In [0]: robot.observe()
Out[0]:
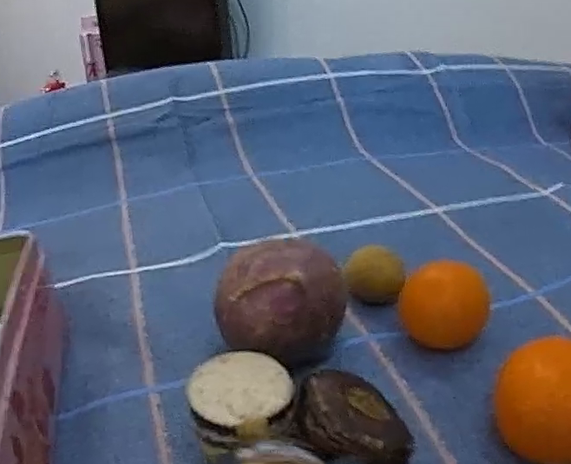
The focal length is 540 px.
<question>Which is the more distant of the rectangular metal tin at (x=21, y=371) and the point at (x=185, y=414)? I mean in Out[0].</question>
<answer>The point at (x=185, y=414).</answer>
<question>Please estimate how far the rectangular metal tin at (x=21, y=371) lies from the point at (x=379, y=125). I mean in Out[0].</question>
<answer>~332 mm.</answer>
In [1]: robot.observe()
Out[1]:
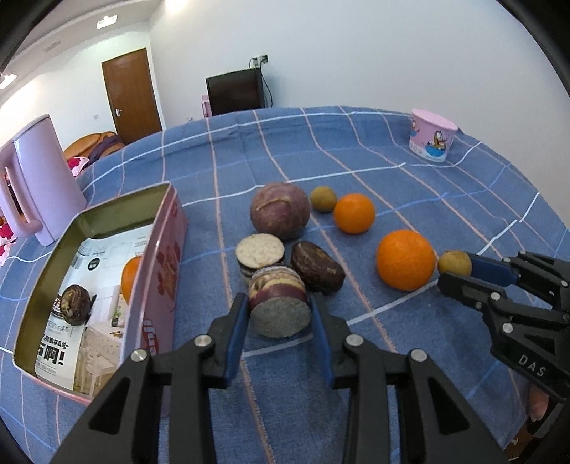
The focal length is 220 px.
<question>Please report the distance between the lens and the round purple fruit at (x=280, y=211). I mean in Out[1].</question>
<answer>~157 mm.</answer>
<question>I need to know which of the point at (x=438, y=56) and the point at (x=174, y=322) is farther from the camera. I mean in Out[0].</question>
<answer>The point at (x=438, y=56).</answer>
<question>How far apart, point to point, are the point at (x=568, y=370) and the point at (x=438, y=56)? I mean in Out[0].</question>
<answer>~382 mm.</answer>
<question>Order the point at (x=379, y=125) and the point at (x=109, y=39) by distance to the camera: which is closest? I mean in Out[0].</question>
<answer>The point at (x=379, y=125).</answer>
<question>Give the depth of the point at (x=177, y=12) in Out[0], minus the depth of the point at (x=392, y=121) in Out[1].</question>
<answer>1274 mm.</answer>
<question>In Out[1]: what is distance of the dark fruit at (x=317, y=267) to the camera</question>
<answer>~129 mm.</answer>
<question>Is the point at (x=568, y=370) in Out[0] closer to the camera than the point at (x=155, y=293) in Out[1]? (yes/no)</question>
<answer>No.</answer>
